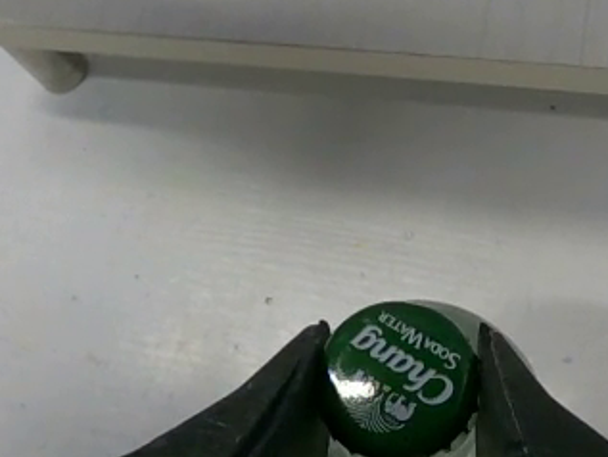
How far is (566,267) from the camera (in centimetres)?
28.6

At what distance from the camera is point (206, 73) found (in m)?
0.370

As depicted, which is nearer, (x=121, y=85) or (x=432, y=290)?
(x=432, y=290)

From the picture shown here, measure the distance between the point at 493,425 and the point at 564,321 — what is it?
0.637 ft

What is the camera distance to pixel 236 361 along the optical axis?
311 mm

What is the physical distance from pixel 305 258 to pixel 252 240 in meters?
0.026

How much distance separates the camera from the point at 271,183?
1.109 ft

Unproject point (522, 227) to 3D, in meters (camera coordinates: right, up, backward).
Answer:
(0.089, 0.001, -0.298)

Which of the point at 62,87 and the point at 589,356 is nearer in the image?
the point at 589,356

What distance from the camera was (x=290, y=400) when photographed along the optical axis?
109 mm

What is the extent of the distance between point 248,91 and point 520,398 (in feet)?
0.910

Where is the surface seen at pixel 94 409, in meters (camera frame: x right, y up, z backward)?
(-0.084, -0.074, -0.321)

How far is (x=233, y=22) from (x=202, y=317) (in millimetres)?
119

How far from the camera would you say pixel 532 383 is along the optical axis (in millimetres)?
111

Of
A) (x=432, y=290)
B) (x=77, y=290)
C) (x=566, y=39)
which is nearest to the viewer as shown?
(x=566, y=39)

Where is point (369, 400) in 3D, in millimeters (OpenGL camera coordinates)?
(9, -24, -104)

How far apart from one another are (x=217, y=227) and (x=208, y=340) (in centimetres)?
5.0

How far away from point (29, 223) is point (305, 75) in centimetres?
14.2

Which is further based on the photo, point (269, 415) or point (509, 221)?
point (509, 221)

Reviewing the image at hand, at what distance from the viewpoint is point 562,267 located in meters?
0.287

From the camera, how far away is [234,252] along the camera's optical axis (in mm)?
330

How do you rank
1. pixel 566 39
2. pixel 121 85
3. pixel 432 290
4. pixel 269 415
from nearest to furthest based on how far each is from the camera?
pixel 269 415 → pixel 566 39 → pixel 432 290 → pixel 121 85

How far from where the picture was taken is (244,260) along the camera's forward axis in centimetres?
32.7
